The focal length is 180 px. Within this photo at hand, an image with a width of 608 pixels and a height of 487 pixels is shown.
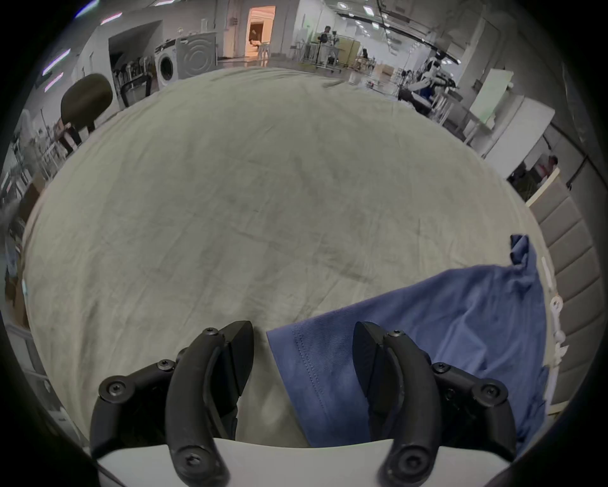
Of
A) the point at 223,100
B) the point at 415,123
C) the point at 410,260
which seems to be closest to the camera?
the point at 410,260

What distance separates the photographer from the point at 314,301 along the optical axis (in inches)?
4.69

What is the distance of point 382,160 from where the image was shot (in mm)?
221

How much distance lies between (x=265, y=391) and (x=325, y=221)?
14.0 centimetres

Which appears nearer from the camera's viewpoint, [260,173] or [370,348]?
[370,348]

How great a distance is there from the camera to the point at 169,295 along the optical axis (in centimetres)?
10.4

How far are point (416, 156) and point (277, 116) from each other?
0.25 meters

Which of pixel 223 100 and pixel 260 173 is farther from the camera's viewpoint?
pixel 223 100

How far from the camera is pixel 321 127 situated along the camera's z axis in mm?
241

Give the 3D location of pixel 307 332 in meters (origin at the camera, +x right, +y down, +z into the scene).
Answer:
(0.002, 0.059, 0.111)

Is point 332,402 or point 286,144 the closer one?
point 332,402

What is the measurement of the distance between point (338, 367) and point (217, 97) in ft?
1.64

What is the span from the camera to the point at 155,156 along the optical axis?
0.17m

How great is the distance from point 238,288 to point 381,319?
112mm

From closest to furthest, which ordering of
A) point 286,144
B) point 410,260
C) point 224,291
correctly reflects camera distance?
point 224,291, point 410,260, point 286,144

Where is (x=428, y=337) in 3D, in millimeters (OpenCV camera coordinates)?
(116, 88, 128)

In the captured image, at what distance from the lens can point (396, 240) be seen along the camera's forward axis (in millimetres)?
155

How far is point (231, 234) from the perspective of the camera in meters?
0.13

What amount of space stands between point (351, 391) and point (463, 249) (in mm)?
204

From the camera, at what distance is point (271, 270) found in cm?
12.6

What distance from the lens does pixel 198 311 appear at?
10.3cm

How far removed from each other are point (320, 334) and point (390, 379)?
2.41 inches

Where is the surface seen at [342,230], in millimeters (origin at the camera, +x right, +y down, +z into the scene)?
(32, -12, 151)
